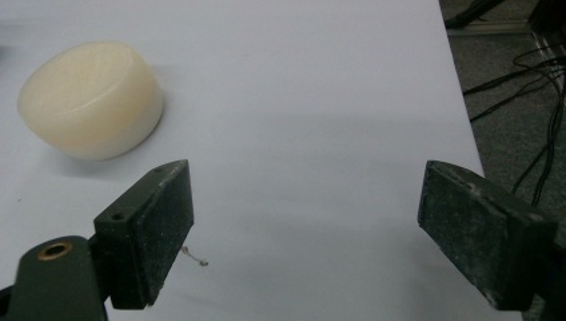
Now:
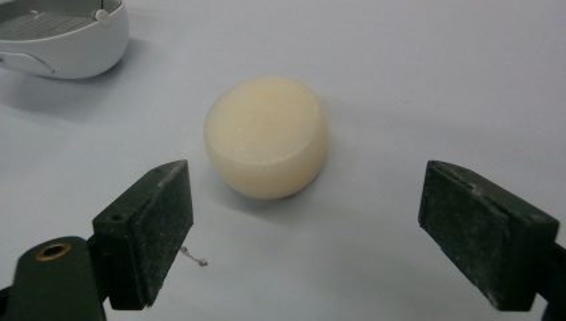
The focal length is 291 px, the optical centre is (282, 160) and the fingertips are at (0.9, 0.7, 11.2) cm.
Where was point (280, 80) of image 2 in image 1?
[102, 43]
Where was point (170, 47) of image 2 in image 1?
[36, 47]
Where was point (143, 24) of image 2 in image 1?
[11, 32]
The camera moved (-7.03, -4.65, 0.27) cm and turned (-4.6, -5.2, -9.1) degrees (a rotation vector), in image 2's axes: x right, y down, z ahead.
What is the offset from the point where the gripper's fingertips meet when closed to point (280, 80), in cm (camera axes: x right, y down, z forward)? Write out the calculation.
In image 1: (102, 43)
Lens distortion: small
Without the rotation = (102, 43) rotated by (4.6, 5.2, 9.1) degrees = (152, -4)
Parallax in x = 152 − 280 = -128 px
Pixels from centre = 152 − 282 = -130 px
Depth = (focal length × move right − pixels from centre × move ahead) / parallax = (291 × (-7.03) − (-130) × 0.27) / (-128) = (-2045.73 − (-35.1)) / (-128) = -2010.63 / (-128) = 15.7 cm
Right of the camera = (x − centre x) × depth / focal length = (280 − 282) × 15.7 / 291 = -0.1 cm
Down from the camera = (y − centre y) × depth / focal length = (80 − 160) × 15.7 / 291 = -4.3 cm
Offset = (right, down, depth) − fingertips = (-0.1, -4.3, 15.7) − (0.9, 0.7, 11.2) = (-1.0, -5.0, 4.5) cm
Between the fingers? no
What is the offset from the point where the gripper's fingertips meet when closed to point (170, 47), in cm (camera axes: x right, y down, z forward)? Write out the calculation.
In image 1: (36, 47)
Lens distortion: small
Without the rotation = (36, 47) rotated by (4.6, 5.2, 9.1) degrees = (91, -7)
Parallax in x = 91 − 170 = -79 px
Pixels from centre = 91 − 282 = -191 px
Depth = (focal length × move right − pixels from centre × move ahead) / parallax = (291 × (-7.03) − (-191) × 0.27) / (-79) = (-2045.73 − (-51.57)) / (-79) = -1994.16 / (-79) = 25.2 cm
Right of the camera = (x − centre x) × depth / focal length = (170 − 282) × 25.2 / 291 = -9.7 cm
Down from the camera = (y − centre y) × depth / focal length = (47 − 160) × 25.2 / 291 = -9.8 cm
Offset = (right, down, depth) − fingertips = (-9.7, -9.8, 25.2) − (0.9, 0.7, 11.2) = (-10.6, -10.5, 14.0) cm
Between the fingers? no
